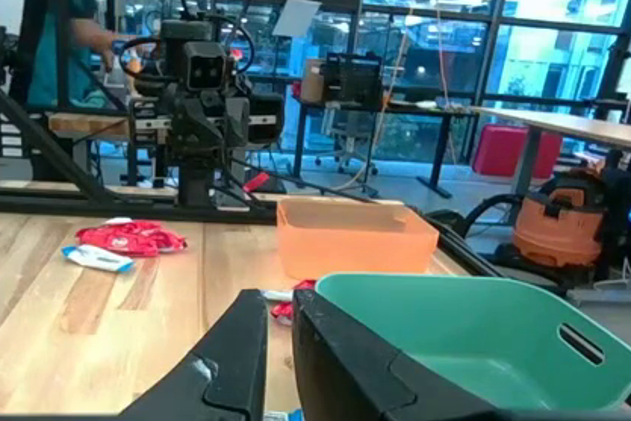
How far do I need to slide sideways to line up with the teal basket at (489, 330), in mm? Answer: 206 millimeters right
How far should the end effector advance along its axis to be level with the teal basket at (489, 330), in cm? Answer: approx. 27.7 centimeters
